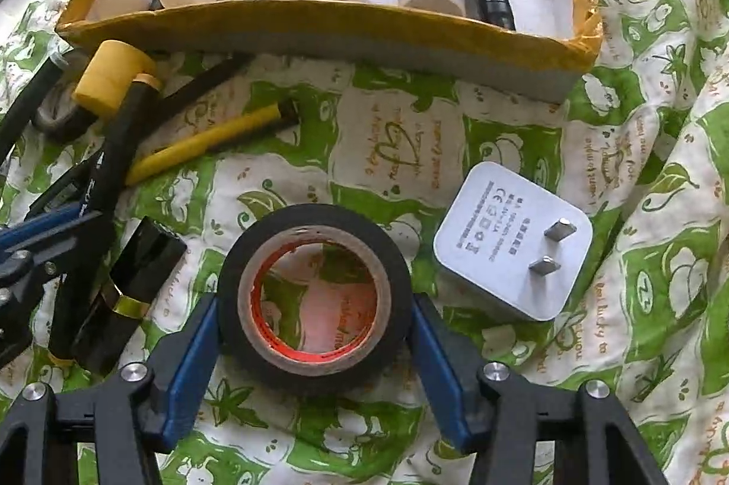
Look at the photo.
The picture puts the yellow pen at a depth of 0.144 m.
The range from the camera to the black tape roll at (288, 228) is 0.112 m.
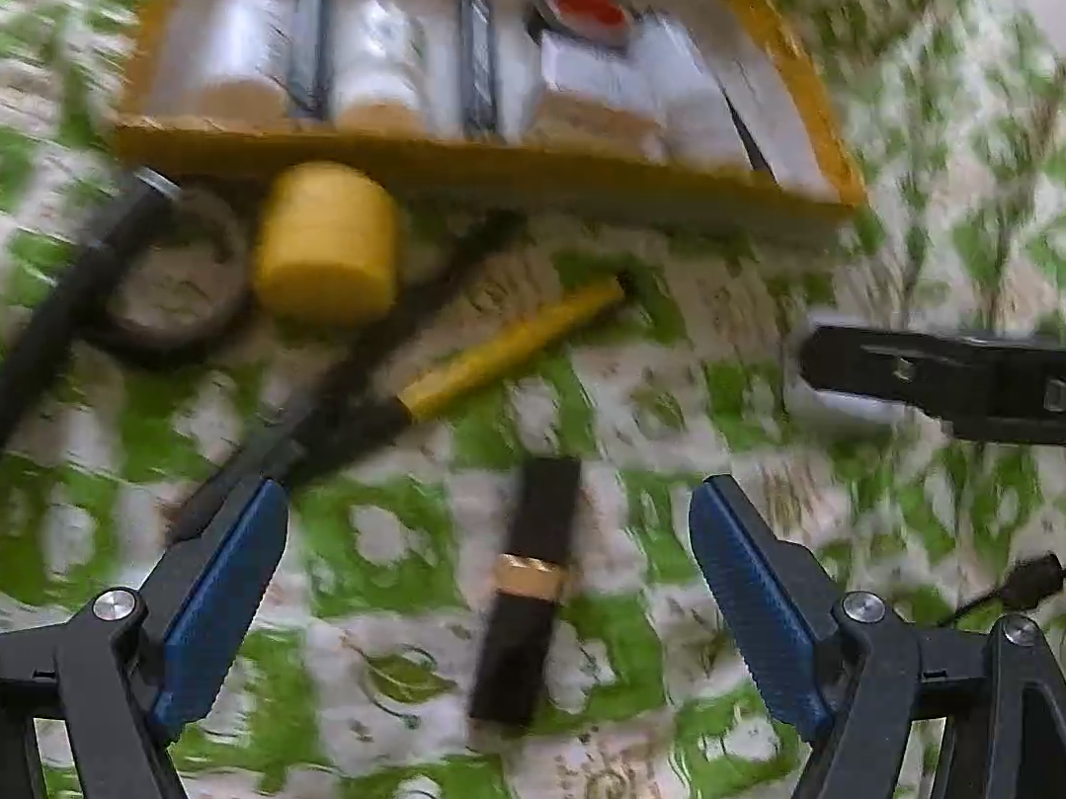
The picture puts the yellow cylinder at a depth of 0.156 m.
The range from the camera to the green-and-white patterned cloth is 0.106 m.
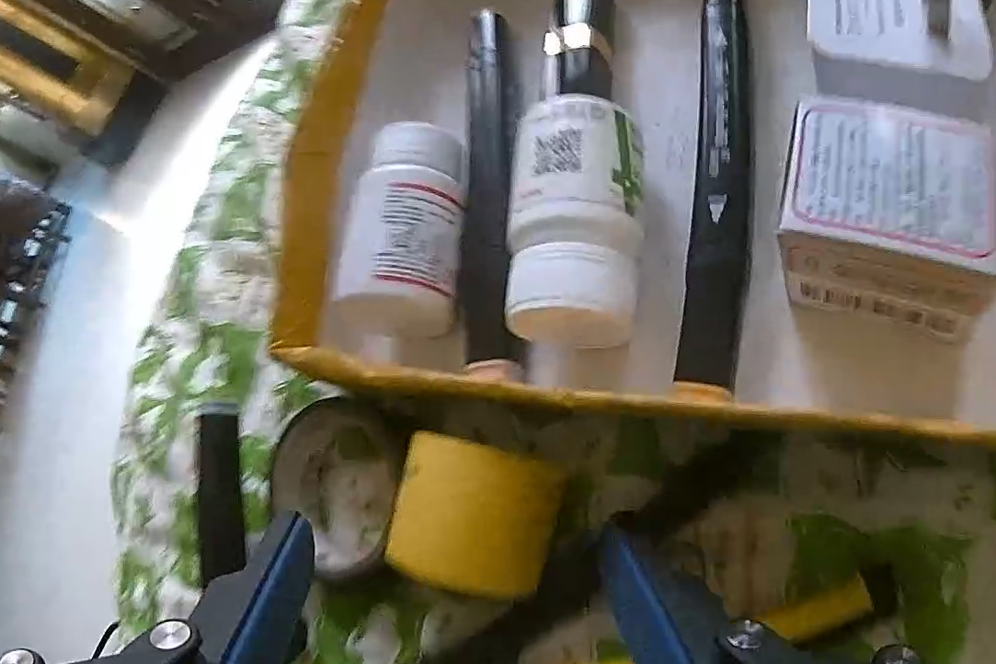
The picture puts the yellow cylinder at (475, 510) at a depth of 0.120 m.
